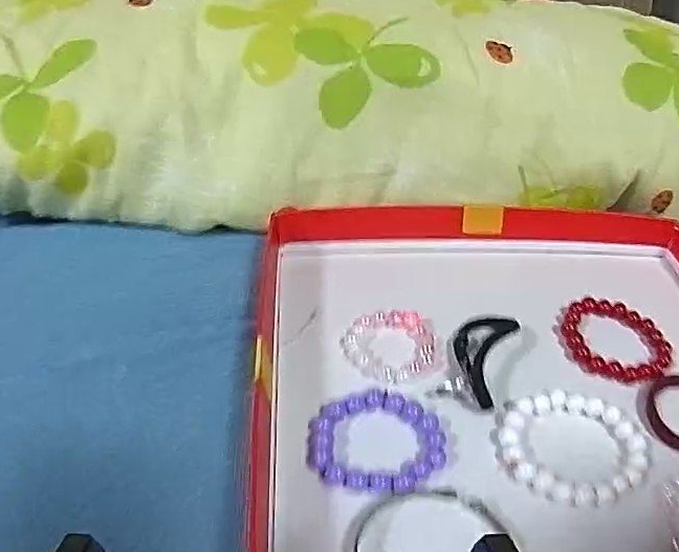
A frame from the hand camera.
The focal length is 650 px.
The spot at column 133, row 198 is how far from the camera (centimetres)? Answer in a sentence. It's 39.3 centimetres away.
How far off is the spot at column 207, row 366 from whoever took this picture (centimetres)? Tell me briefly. Roughly 31.1 centimetres.
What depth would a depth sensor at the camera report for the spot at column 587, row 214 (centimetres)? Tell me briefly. 38.4 centimetres from the camera.
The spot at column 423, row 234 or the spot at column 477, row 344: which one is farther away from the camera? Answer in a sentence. I think the spot at column 423, row 234.
